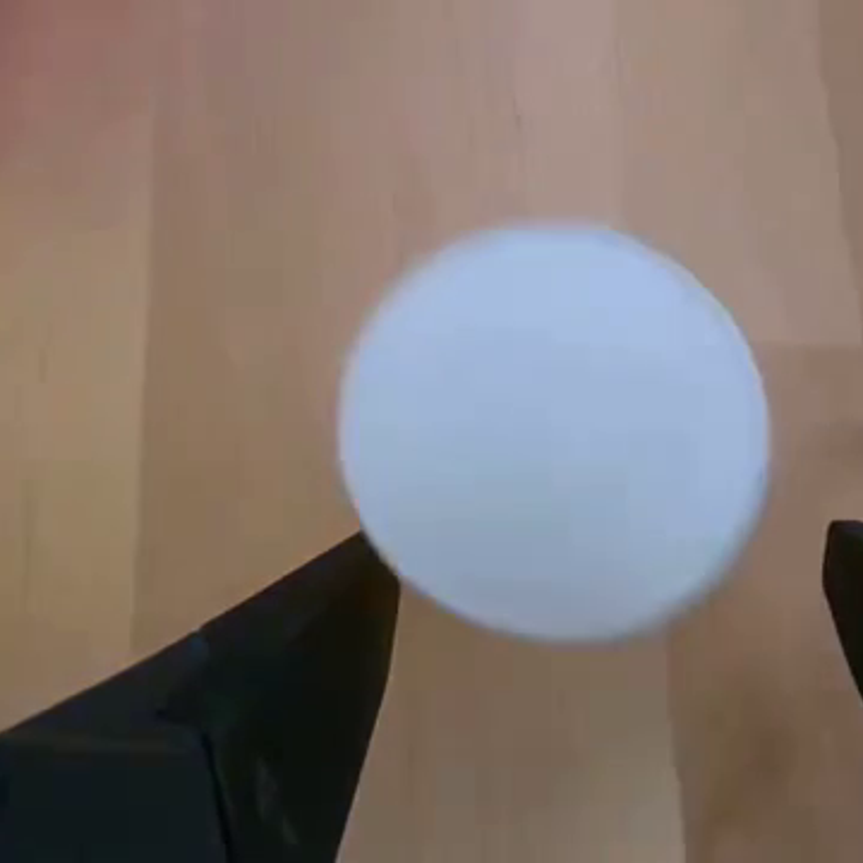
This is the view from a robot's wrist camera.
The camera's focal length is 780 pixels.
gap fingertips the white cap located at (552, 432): 1.4 inches
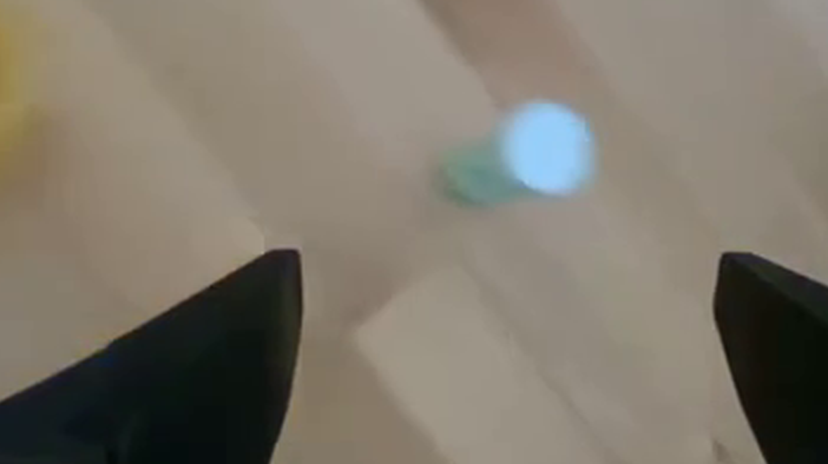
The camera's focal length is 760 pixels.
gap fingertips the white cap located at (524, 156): 4.3 inches
